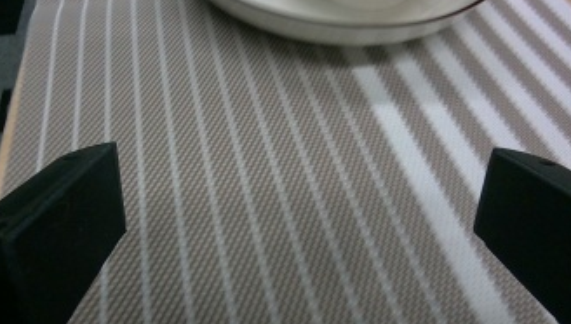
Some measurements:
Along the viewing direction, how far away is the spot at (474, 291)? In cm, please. Around 13.0cm.
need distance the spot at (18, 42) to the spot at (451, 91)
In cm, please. Around 122.8cm.
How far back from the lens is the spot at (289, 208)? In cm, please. Around 14.1cm.
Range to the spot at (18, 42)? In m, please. Around 1.021m.
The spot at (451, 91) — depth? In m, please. Around 0.182m.
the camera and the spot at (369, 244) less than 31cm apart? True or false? True.
